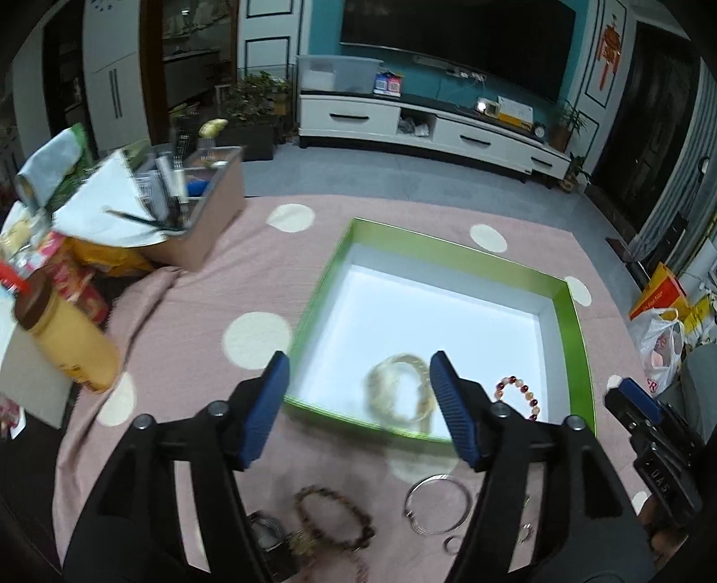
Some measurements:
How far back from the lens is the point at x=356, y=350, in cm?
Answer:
26.9 cm.
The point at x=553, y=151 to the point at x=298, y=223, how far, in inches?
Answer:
84.6 in.
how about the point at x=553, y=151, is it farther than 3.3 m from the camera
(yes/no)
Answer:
No.
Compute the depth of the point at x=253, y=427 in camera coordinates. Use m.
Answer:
0.071 m.
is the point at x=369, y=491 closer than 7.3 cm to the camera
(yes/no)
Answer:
No.
